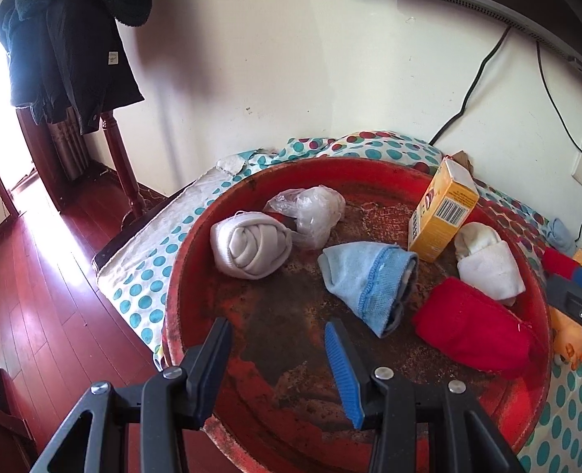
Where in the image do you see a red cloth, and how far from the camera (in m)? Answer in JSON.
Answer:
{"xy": [472, 330], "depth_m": 0.127}

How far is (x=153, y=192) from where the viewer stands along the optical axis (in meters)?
1.219

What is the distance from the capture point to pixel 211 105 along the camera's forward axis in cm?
66.0

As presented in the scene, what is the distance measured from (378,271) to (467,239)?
13.3cm

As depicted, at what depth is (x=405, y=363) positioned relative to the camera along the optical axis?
0.489 feet

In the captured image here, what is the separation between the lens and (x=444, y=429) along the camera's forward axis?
0.157ft

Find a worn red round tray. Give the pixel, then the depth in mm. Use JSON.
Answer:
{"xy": [191, 268], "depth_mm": 169}

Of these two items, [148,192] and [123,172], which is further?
[148,192]

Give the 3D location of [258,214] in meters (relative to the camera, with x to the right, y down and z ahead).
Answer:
(-0.024, -0.017, 0.191)

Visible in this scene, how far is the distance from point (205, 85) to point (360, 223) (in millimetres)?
648

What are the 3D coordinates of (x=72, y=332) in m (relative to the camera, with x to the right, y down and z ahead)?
(-0.882, 0.370, 0.686)

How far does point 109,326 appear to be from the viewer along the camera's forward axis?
731mm

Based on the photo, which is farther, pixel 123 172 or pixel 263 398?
pixel 123 172

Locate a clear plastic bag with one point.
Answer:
(315, 212)

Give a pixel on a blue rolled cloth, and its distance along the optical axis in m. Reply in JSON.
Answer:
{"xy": [369, 283], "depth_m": 0.149}

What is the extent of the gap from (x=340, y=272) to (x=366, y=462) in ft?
0.420

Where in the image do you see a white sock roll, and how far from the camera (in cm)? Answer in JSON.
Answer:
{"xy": [489, 264], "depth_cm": 17.1}

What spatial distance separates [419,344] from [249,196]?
0.196 m

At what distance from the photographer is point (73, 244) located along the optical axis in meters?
1.060

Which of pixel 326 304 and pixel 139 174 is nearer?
pixel 326 304

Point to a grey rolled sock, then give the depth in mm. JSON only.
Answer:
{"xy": [249, 245], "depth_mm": 171}

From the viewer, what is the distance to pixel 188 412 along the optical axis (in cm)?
5.6

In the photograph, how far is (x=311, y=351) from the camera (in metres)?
0.157
